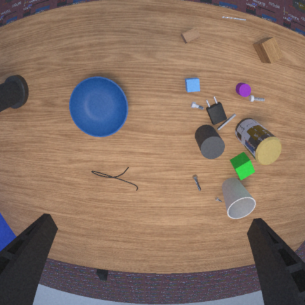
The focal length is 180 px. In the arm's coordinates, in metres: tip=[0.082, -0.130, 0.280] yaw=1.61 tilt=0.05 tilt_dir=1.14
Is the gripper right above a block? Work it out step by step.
Block: pixel (190, 35)
Going straight down, the gripper lands at: (155, 95)
Error right in the image ≈ 0.071 m
Error up in the image ≈ 0.129 m
Image right, in the arm's axes = (cos(yaw), sin(yaw)) = (cos(1.61), sin(1.61)) = (-0.039, 0.999)
Image up, in the arm's axes = (-sin(yaw), cos(yaw)) = (-0.999, -0.039)
Move = error right * image right + error up * image up = 0.071 * (-0.039, 0.999) + 0.129 * (-0.999, -0.039) = (-0.132, 0.066) m
Target = tip + move = (0.082, -0.130) + (-0.132, 0.066) = (-0.050, -0.064) m
Length of the move = sqrt((-0.132)^2 + 0.066^2) = 0.148 m
Lined up (within 0.02 m)? 0.148 >= 0.02, so no
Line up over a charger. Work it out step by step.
Charger: pixel (216, 111)
Going straight down, the gripper lands at: (155, 95)
Error right in the image ≈ 0.135 m
Error up in the image ≈ -0.035 m
Image right, in the arm's axes = (cos(yaw), sin(yaw)) = (cos(1.61), sin(1.61)) = (-0.039, 0.999)
Image up, in the arm's axes = (-sin(yaw), cos(yaw)) = (-0.999, -0.039)
Move = error right * image right + error up * image up = 0.135 * (-0.039, 0.999) + (-0.035) * (-0.999, -0.039) = (0.030, 0.136) m
Target = tip + move = (0.082, -0.130) + (0.030, 0.136) = (0.112, 0.006) m
Length of the move = sqrt(0.030^2 + 0.136^2) = 0.139 m
Lined up already (within 0.02 m)? 0.139 >= 0.02, so no
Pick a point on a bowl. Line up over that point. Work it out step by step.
Bowl: pixel (98, 107)
Going straight down, the gripper lands at: (155, 95)
Error right in the image ≈ -0.132 m
Error up in the image ≈ -0.019 m
Image right, in the arm's axes = (cos(yaw), sin(yaw)) = (cos(1.61), sin(1.61)) = (-0.039, 0.999)
Image up, in the arm's axes = (-sin(yaw), cos(yaw)) = (-0.999, -0.039)
Move = error right * image right + error up * image up = -0.132 * (-0.039, 0.999) + (-0.019) * (-0.999, -0.039) = (0.024, -0.131) m
Target = tip + move = (0.082, -0.130) + (0.024, -0.131) = (0.106, -0.261) m
Length of the move = sqrt(0.024^2 + (-0.131)^2) = 0.133 m
Lined up already (within 0.02 m)? 0.133 >= 0.02, so no
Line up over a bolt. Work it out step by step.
Bolt: pixel (196, 105)
Going straight down, the gripper lands at: (155, 95)
Error right in the image ≈ 0.089 m
Error up in the image ≈ -0.023 m
Image right, in the arm's axes = (cos(yaw), sin(yaw)) = (cos(1.61), sin(1.61)) = (-0.039, 0.999)
Image up, in the arm's axes = (-sin(yaw), cos(yaw)) = (-0.999, -0.039)
Move = error right * image right + error up * image up = 0.089 * (-0.039, 0.999) + (-0.023) * (-0.999, -0.039) = (0.020, 0.090) m
Target = tip + move = (0.082, -0.130) + (0.020, 0.090) = (0.102, -0.040) m
Length of the move = sqrt(0.020^2 + 0.090^2) = 0.092 m
Lined up already (within 0.02 m)? 0.092 >= 0.02, so no
